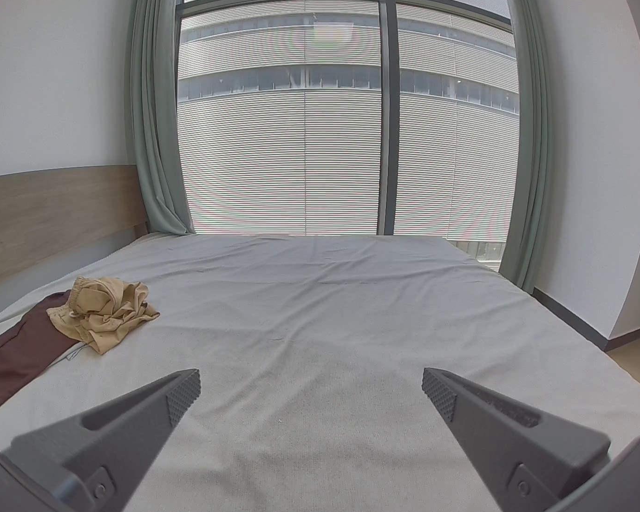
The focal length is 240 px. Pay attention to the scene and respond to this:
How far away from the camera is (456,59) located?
116.5 cm

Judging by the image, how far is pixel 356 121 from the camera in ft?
4.592

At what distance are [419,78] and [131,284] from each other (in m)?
1.777

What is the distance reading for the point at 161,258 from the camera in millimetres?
999

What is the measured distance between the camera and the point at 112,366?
0.389m

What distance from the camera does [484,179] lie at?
138.7 centimetres

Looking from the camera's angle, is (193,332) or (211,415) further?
(193,332)

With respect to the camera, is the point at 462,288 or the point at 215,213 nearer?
the point at 462,288

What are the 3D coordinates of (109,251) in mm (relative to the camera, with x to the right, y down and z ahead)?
(-1203, -22, 1092)

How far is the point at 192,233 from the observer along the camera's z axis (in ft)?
4.868

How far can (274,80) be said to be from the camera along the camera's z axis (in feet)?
4.206

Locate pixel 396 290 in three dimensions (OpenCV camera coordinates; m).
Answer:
(0.252, 0.114, 0.772)

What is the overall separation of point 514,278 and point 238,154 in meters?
2.084

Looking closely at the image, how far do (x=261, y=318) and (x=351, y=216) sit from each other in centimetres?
112.8

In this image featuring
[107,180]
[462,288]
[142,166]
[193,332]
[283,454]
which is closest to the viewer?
[283,454]

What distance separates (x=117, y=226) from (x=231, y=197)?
74.3cm

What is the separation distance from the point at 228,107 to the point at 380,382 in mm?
1636

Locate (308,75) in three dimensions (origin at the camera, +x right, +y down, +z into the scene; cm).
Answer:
(-6.3, -113.5, 128.5)

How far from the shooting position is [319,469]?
26.1 centimetres

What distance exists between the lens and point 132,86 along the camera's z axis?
1.046 m

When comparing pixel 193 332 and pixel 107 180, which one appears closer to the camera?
pixel 193 332

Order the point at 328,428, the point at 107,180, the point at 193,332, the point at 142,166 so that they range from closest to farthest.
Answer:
the point at 328,428 < the point at 193,332 < the point at 107,180 < the point at 142,166

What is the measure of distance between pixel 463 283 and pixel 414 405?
609 mm
